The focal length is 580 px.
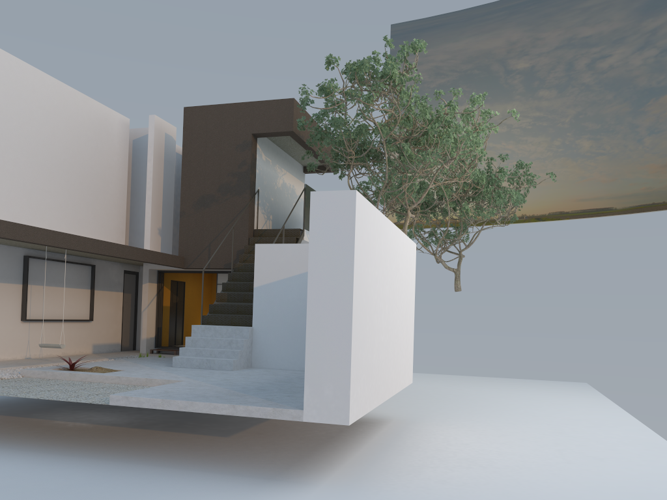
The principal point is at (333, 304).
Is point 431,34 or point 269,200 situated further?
point 431,34

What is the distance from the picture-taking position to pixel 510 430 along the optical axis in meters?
9.18

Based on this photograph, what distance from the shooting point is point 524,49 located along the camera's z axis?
867 inches

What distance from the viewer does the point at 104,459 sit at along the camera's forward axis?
259 inches

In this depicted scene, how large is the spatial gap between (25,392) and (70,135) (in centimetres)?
728

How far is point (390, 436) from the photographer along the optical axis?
330 inches

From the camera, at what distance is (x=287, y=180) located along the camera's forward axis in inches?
593

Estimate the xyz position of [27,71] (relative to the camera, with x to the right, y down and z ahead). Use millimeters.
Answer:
(-5997, -4550, 11253)

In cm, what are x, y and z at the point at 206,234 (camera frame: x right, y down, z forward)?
(-291, -161, 1313)

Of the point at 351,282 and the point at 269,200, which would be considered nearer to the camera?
the point at 351,282

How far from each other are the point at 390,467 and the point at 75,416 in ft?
17.6

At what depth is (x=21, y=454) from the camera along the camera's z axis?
22.1 ft

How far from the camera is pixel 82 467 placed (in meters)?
6.25

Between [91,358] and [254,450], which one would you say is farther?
[91,358]

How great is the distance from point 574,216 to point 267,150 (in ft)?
40.6

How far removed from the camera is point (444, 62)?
932 inches

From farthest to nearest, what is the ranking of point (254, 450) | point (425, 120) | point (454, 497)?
1. point (425, 120)
2. point (254, 450)
3. point (454, 497)

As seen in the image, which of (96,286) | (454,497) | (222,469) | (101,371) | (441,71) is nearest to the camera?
(454,497)

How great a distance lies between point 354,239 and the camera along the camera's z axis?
577 centimetres

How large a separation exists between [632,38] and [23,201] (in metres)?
19.6

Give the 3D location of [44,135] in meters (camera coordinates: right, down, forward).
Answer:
(-5.89, -3.44, 11.72)

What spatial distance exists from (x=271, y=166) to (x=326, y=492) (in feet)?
32.9

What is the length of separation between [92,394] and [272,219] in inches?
307
